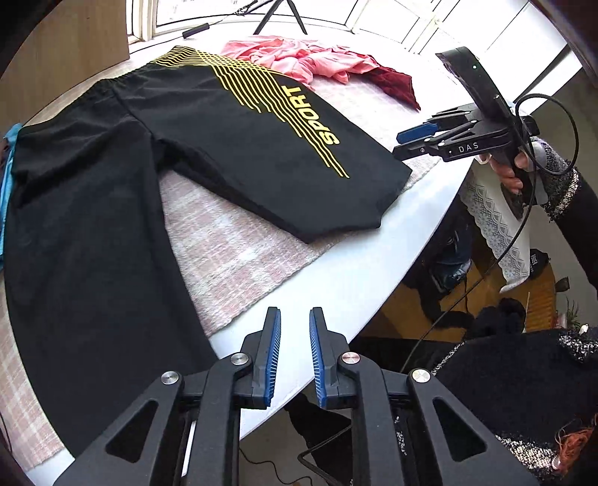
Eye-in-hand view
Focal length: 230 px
the point at column 280, row 121 distance to camera: 25 centimeters
the point at column 324, row 310 distance from the point at column 366, row 375: 12 centimeters
sensor-to-point at column 170, row 97 distance: 22 centimeters
